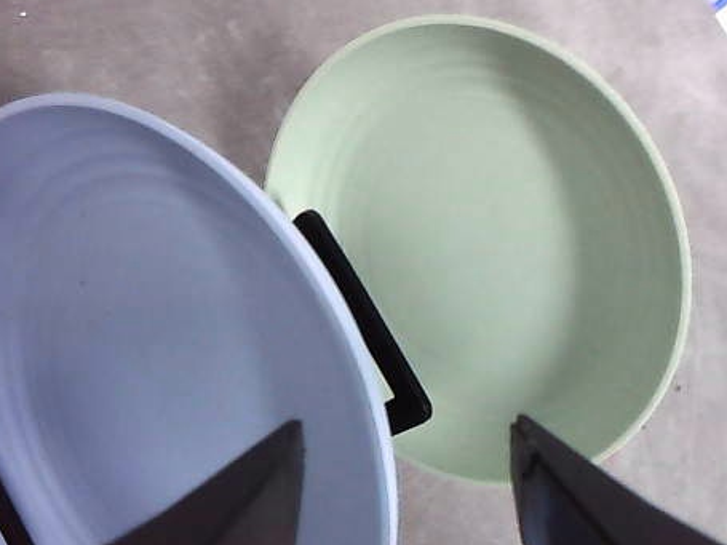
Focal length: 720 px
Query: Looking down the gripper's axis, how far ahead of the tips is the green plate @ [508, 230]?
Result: 196 mm.
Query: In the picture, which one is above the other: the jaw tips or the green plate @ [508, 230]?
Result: The green plate @ [508, 230].
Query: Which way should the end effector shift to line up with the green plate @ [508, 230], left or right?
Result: Right.
